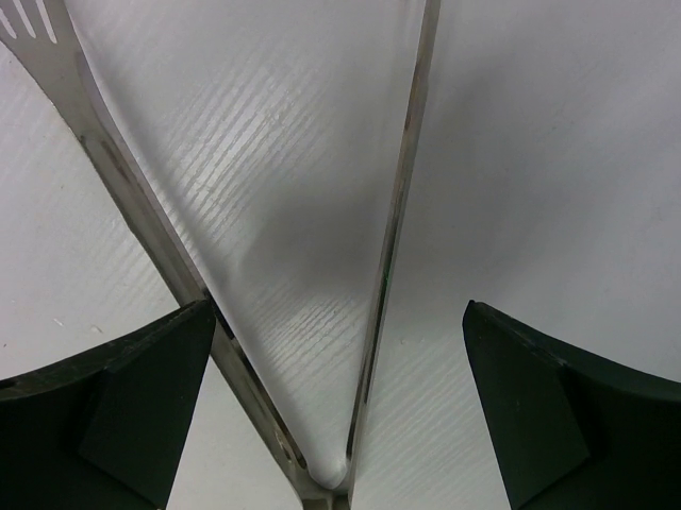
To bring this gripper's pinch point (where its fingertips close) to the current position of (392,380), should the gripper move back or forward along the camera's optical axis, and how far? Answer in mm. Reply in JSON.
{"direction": "forward", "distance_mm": 36}

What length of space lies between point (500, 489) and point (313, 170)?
0.178m

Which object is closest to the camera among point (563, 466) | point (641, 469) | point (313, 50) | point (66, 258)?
point (641, 469)

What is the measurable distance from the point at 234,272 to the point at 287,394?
0.061 meters

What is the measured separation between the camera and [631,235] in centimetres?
16.5

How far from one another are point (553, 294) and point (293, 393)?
4.70 inches

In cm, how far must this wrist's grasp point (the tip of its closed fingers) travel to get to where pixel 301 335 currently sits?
3.5

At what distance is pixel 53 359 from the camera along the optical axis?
0.181 meters

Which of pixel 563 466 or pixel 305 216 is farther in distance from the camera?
pixel 305 216

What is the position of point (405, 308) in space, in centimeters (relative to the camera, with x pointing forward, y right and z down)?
(17.4, 2.9, 2.3)

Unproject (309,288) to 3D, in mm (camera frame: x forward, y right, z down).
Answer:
(172, -11, 14)

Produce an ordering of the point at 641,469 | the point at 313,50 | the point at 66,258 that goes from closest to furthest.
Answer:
the point at 641,469, the point at 313,50, the point at 66,258

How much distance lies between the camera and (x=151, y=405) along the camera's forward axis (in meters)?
0.103

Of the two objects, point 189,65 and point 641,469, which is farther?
point 189,65

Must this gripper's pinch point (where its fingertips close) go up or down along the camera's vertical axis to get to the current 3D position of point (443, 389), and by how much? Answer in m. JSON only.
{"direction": "down", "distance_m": 0.040}

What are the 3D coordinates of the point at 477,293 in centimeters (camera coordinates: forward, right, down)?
(17.3, 5.8, 1.7)

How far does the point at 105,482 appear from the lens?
0.084m

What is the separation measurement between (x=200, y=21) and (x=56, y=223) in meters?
0.095

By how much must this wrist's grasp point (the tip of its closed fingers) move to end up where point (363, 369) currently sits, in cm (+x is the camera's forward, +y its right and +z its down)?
(3.4, 1.2, 3.0)

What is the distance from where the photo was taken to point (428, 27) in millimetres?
143

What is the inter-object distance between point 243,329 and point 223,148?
75mm

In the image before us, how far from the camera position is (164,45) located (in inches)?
5.70

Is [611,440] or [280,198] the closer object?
[611,440]

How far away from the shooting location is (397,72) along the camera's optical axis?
0.147m

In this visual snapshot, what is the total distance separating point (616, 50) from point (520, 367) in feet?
0.394

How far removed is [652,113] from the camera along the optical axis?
0.151 metres

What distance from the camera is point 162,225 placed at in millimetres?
164
